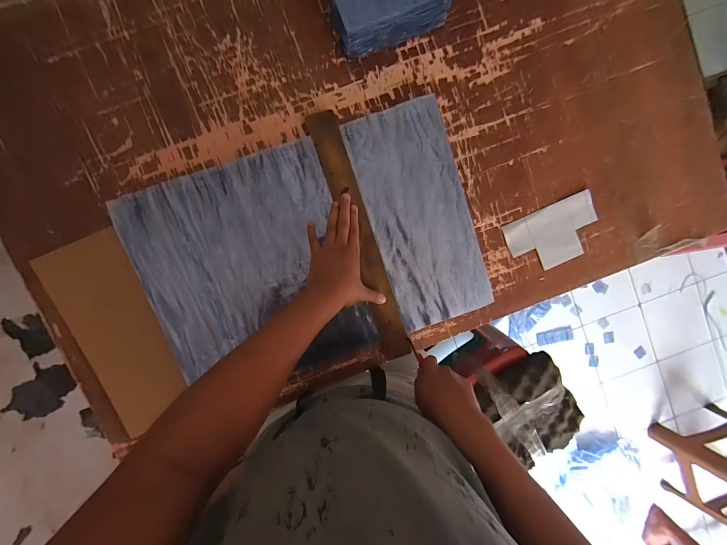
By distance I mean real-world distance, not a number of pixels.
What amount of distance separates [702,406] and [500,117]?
197.8 cm

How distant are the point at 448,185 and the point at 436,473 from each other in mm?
429

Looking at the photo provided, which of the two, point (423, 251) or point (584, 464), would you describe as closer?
point (423, 251)

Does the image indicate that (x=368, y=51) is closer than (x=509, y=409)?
Yes

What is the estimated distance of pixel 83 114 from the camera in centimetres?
50.2

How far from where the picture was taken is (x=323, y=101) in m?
0.531

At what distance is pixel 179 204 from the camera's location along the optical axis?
1.689ft

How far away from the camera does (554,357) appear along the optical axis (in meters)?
1.543

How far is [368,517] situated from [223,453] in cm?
14.0

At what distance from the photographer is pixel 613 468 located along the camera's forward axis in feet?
5.073

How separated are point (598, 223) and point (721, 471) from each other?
5.627 feet

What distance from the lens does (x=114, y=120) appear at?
1.667 ft

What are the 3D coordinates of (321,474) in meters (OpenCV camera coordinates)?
(-0.038, 0.181, 0.282)

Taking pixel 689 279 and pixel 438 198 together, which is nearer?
pixel 438 198

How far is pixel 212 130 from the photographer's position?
0.522m

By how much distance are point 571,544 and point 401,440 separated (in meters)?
0.227

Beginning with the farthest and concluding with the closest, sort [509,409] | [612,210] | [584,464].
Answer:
[584,464]
[509,409]
[612,210]

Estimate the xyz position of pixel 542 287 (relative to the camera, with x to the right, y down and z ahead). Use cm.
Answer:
(33.0, 2.8, 58.2)

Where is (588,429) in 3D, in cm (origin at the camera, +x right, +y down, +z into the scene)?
(113.9, 79.6, 159.3)

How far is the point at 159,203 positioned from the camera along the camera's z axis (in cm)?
51.2

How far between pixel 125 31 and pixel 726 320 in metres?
2.542

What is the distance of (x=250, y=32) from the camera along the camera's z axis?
1.676ft

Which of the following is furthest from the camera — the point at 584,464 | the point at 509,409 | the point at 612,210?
the point at 584,464
